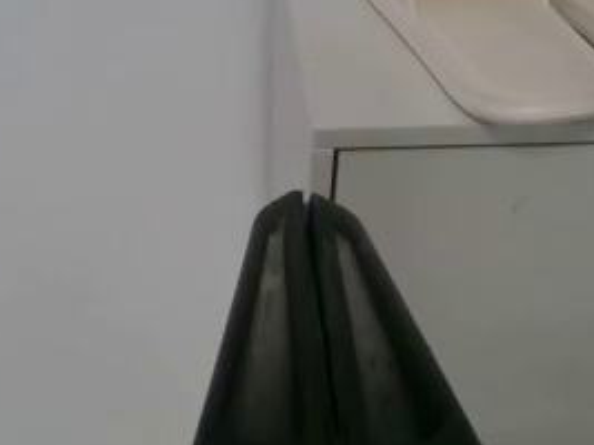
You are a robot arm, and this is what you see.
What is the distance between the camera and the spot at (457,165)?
Its depth is about 32.7 centimetres.
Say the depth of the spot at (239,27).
It's about 59.1 centimetres away.
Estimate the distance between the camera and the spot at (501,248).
Roughly 36.4 centimetres.
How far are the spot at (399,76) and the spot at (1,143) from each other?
I get 42.6 centimetres.
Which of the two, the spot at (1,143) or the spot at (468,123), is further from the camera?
It's the spot at (1,143).
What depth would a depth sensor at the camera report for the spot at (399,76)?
Estimated at 34.3 centimetres.
